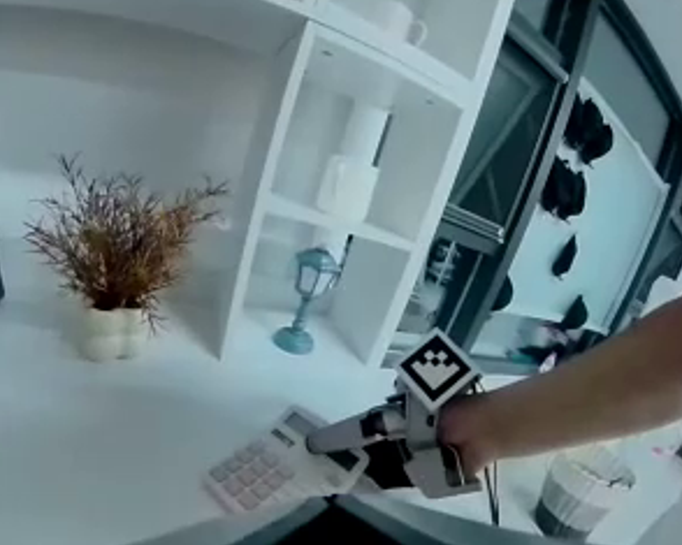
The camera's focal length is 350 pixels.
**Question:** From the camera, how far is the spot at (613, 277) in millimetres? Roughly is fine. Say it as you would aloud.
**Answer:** Two thousand two hundred forty-seven millimetres.

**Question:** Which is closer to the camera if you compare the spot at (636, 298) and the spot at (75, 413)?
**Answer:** The spot at (75, 413).

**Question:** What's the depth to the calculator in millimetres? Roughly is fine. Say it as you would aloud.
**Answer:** Three hundred fifteen millimetres.

